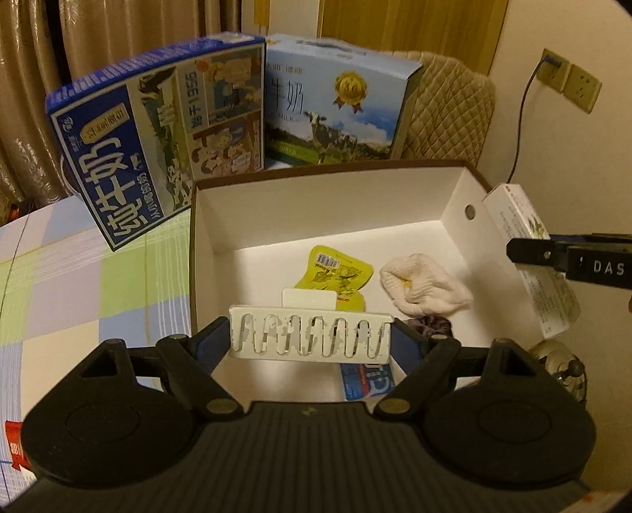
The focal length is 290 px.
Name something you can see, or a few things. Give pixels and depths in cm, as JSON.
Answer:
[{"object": "white slotted plastic rack", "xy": [309, 338], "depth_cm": 13.9}, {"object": "blue-and-white pack", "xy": [368, 380], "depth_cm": 24.9}, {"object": "yellow foil packet", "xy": [335, 276], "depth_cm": 33.6}, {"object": "checked cloth", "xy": [79, 283], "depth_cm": 31.6}, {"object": "crumpled white cloth", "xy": [423, 288], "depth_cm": 30.0}, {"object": "dark scrunchie", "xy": [431, 326], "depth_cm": 28.7}]

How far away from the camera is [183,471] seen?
3.8 cm

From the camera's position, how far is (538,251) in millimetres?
160

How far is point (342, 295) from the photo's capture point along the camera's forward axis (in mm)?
321

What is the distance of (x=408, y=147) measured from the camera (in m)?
0.585

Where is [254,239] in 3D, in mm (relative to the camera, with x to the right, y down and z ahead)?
(-69, -14, 368)

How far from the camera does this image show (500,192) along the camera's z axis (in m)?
0.194

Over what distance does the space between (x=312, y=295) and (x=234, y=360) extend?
16.4 cm

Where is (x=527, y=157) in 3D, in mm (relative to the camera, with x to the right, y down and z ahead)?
(565, -243, 582)

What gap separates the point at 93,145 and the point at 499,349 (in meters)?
0.375

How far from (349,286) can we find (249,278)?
0.118 meters

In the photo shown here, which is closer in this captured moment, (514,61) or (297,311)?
(297,311)

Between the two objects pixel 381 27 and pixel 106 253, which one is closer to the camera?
pixel 106 253

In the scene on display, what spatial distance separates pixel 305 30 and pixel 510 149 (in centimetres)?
59.5

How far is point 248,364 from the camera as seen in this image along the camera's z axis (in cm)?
28.2

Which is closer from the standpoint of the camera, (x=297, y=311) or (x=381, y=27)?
(x=297, y=311)

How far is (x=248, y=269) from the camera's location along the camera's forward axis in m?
0.356

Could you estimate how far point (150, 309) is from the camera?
30.9 centimetres
